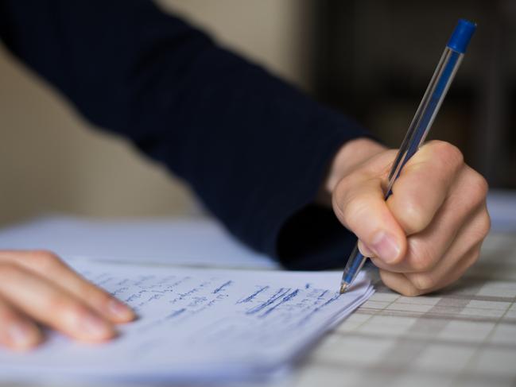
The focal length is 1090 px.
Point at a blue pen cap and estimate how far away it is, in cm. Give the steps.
Location: (461, 36)
Edge pixels: (454, 50), (469, 21)
Apparent size = sqrt((469 - 454)^2 + (50 - 21)^2) = 33 px
Real size ≈ 1.4 cm
Depth = focal length * real size / apparent size = 1090 * 1.4 / 33 = 46.2 cm
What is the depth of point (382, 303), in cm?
50.0
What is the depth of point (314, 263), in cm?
58.0
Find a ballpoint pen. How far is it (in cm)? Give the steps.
Location: (419, 124)
Edge pixels: (340, 293), (469, 21)
Apparent size = sqrt((469 - 340)^2 + (293 - 21)^2) = 301 px
Real size ≈ 13.5 cm
Depth = focal length * real size / apparent size = 1090 * 13.5 / 301 = 48.9 cm
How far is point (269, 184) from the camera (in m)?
0.628
